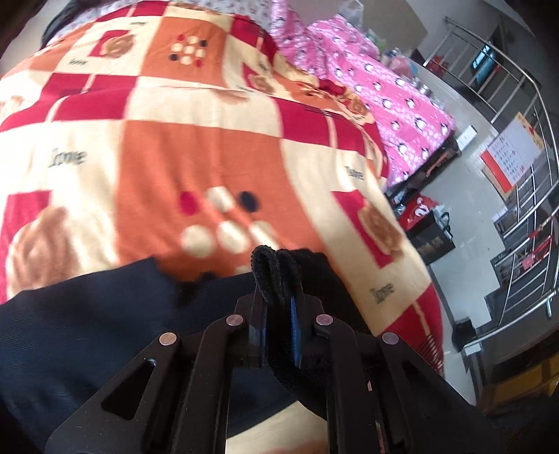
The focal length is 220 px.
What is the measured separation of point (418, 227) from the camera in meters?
1.395

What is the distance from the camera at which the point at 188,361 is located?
0.064 m

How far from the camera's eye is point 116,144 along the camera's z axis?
0.641 feet

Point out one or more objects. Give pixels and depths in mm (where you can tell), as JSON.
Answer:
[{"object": "pink bedspread", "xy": [395, 105], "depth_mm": 726}, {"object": "blanket", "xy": [175, 140], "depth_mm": 241}, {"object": "pants", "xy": [105, 314], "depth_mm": 110}, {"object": "metal railing", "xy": [534, 180]}]

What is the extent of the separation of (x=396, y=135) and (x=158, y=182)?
0.908 m

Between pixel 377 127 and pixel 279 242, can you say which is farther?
pixel 377 127

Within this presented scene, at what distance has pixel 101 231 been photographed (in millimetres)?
160

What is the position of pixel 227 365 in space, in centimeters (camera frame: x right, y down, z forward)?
(-1.6, 4.6, 6.0)

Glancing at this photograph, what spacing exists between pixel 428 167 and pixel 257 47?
1051 millimetres

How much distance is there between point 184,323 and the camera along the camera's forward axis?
13.4 centimetres

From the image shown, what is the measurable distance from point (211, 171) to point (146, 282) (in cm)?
16.7

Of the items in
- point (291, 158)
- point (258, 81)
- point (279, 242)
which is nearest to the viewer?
point (279, 242)

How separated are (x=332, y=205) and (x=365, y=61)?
0.968m

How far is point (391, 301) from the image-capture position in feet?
0.913

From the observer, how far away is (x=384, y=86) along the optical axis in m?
0.740

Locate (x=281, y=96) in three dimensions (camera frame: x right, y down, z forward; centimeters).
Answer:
(1.5, -44.9, 63.9)

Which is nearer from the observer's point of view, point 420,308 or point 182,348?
point 182,348

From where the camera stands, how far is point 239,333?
76 millimetres
